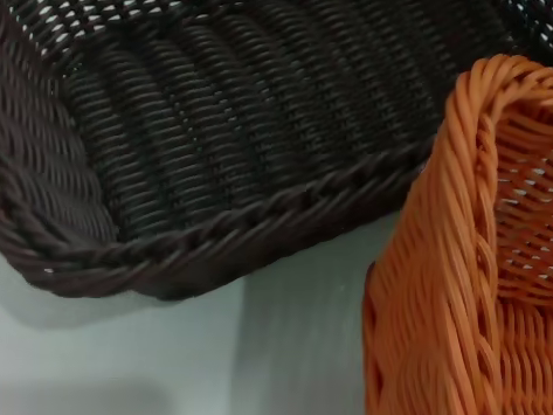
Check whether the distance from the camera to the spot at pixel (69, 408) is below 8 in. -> no
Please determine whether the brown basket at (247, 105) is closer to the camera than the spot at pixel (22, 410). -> no
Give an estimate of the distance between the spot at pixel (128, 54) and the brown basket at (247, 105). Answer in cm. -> 9.9 cm
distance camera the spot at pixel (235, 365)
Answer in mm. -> 441 mm
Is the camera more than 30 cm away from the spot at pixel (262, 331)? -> yes
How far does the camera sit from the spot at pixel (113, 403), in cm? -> 42.7 cm
